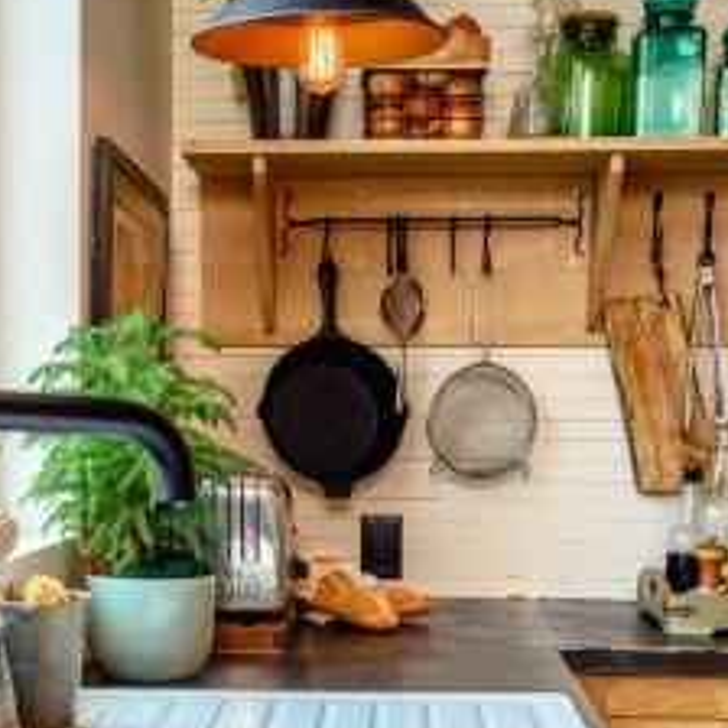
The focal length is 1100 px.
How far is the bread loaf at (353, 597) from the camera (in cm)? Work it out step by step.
Edges: (308, 585), (400, 617)
Physical size ≈ 17.1 cm
Size in the image = √((400 - 308)² + (617 - 585)²) = 97 px
Distance from the camera = focal length · physical size / size in the image = 1100 · 17.1 / 97 = 193.9 cm
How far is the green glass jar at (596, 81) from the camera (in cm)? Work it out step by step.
Edges: (591, 9), (591, 137)
Physical size ≈ 25.8 cm
Size in the image = 137 - 9 = 128 px
Distance from the camera = focal length · physical size / size in the image = 1100 · 25.8 / 128 = 221.7 cm
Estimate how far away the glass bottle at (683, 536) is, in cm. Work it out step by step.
Edges: (694, 465), (678, 592)
Physical size ≈ 26.4 cm
Size in the image = √((694 - 678)² + (592 - 465)²) = 128 px
Distance from the camera = focal length · physical size / size in the image = 1100 · 26.4 / 128 = 226.9 cm
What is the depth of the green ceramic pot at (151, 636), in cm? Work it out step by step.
Edges: (88, 629), (215, 629)
Physical size ≈ 16.7 cm
Size in the image = 215 - 88 = 127 px
Distance from the camera = focal length · physical size / size in the image = 1100 · 16.7 / 127 = 144.6 cm
